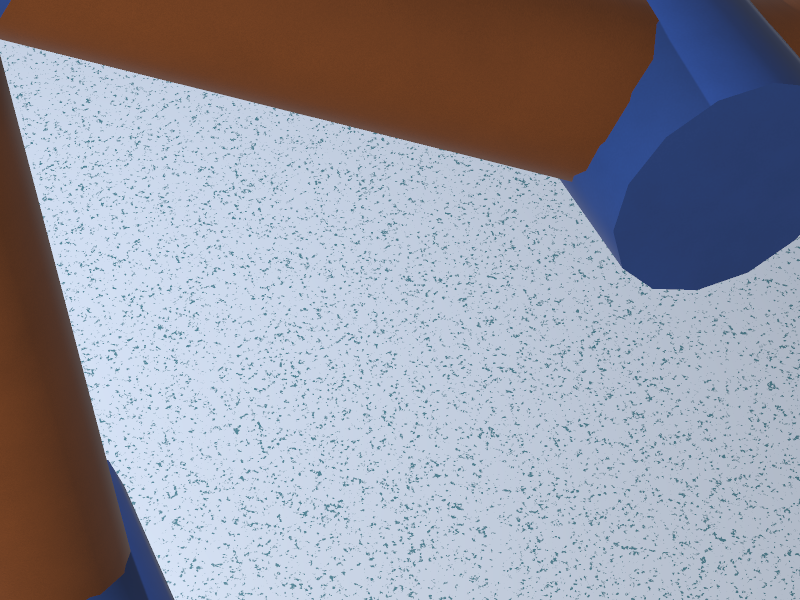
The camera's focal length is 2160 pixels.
the spot at [111, 45] distance from viewpoint: 73.4 cm
the spot at [40, 470] distance from lens: 88.5 cm
extra camera distance the spot at [743, 370] compared to the spot at [299, 87]: 57.2 cm
distance camera to the spot at [135, 497]: 128.1 cm
the spot at [101, 506]/the spot at [528, 451] farther from lens: the spot at [528, 451]
